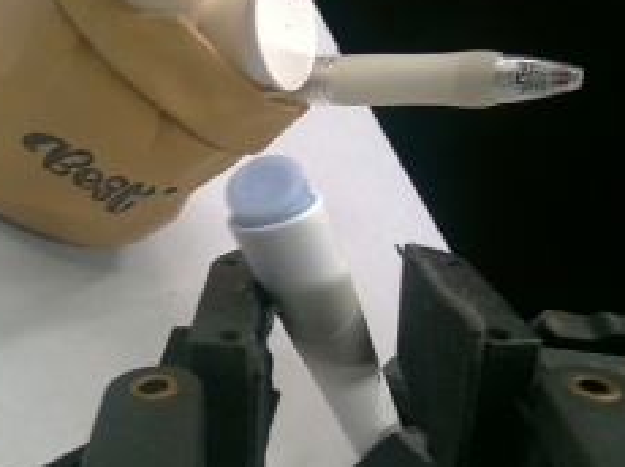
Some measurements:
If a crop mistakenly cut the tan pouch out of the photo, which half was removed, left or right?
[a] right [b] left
[b]
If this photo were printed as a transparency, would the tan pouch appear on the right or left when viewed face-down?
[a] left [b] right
[b]
